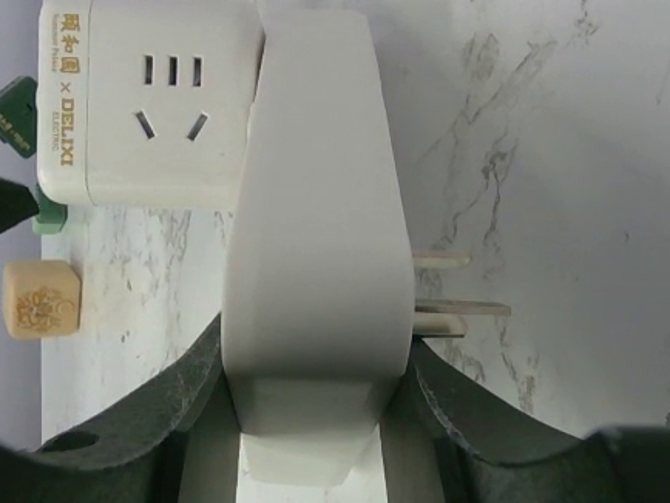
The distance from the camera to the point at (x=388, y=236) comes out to 10 cm.
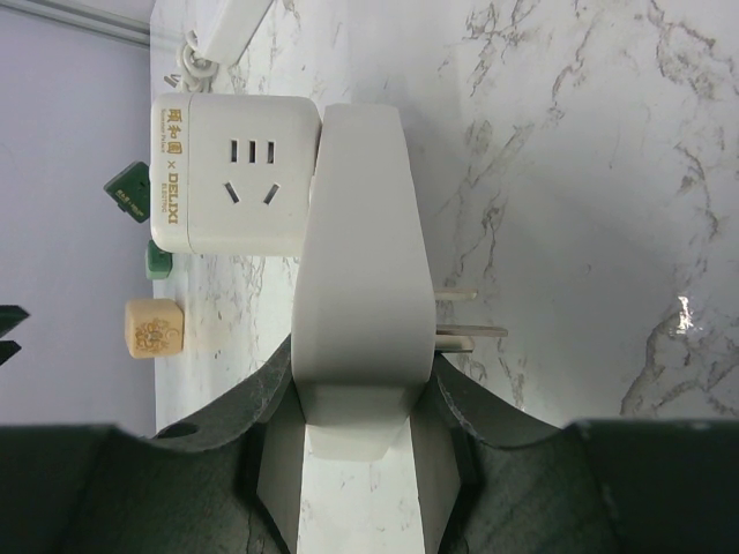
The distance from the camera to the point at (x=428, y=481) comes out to 10 cm.
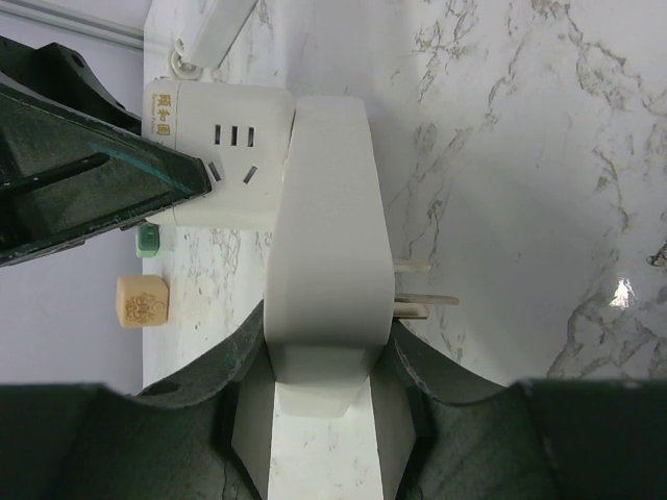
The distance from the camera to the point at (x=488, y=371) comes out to 14 cm.
